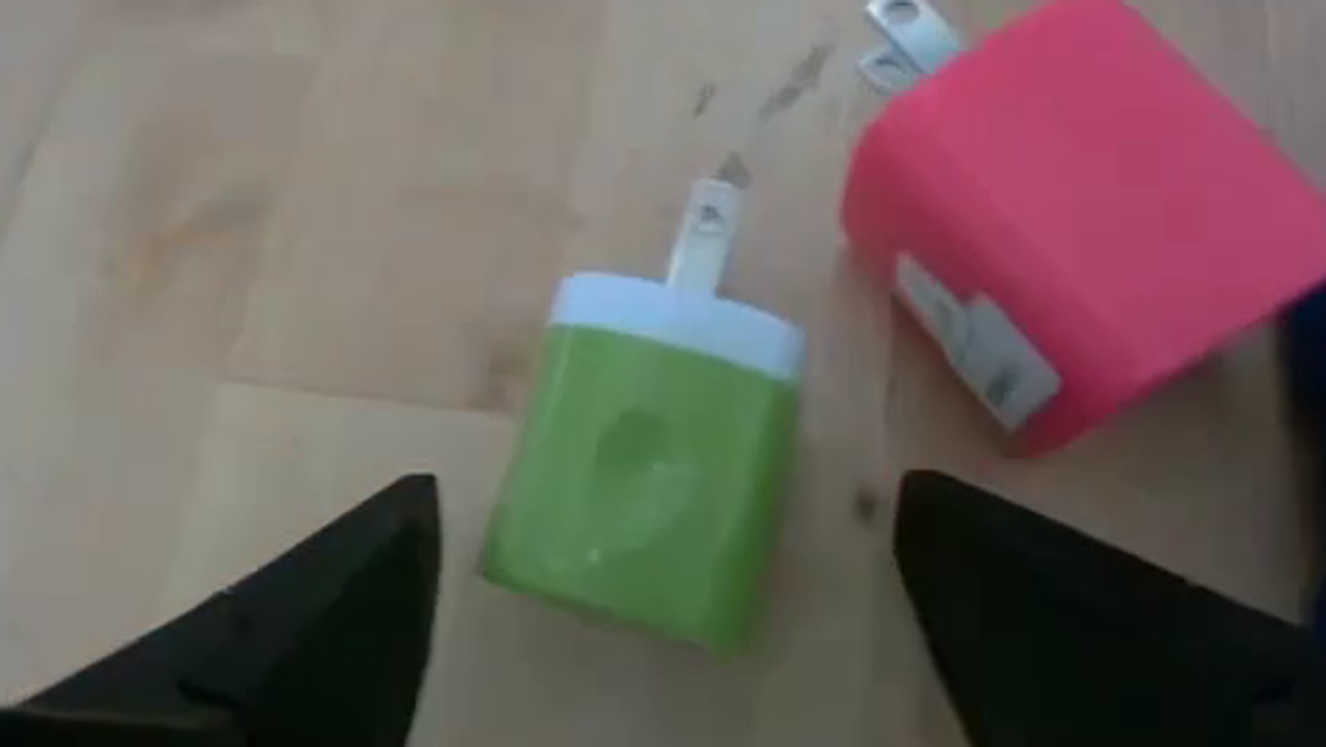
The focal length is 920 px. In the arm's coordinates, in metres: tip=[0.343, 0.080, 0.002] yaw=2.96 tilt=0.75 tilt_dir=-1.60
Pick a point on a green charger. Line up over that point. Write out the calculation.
Green charger: at (640, 499)
Spot straight below the gripper: (666, 503)
Error right in the image ≈ -0.001 m
Error up in the image ≈ -0.004 m
Image right, in the arm's axes = (cos(yaw), sin(yaw)) = (cos(2.96), sin(2.96)) = (-0.984, 0.181)
Image up, in the arm's axes = (-sin(yaw), cos(yaw)) = (-0.181, -0.984)
Move = error right * image right + error up * image up = -0.001 * (-0.984, 0.181) + (-0.004) * (-0.181, -0.984) = (0.002, 0.004) m
Goal = tip + move = (0.343, 0.080) + (0.002, 0.004) = (0.345, 0.084) m
Distance to move = sqrt(0.002^2 + 0.004^2) = 0.004 m
Lined up already (within 0.02 m)? 0.004 < 0.02, so yes
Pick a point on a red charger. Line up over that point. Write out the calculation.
Red charger: at (1087, 222)
Spot straight below the gripper: (666, 503)
Error right in the image ≈ 0.042 m
Error up in the image ≈ 0.019 m
Image right, in the arm's axes = (cos(yaw), sin(yaw)) = (cos(2.96), sin(2.96)) = (-0.984, 0.181)
Image up, in the arm's axes = (-sin(yaw), cos(yaw)) = (-0.181, -0.984)
Move = error right * image right + error up * image up = 0.042 * (-0.984, 0.181) + 0.019 * (-0.181, -0.984) = (-0.045, -0.011) m
Goal = tip + move = (0.343, 0.080) + (-0.045, -0.011) = (0.298, 0.069) m
Distance to move = sqrt((-0.045)^2 + (-0.011)^2) = 0.046 m
Lined up already (within 0.02 m)? 0.046 >= 0.02, so no
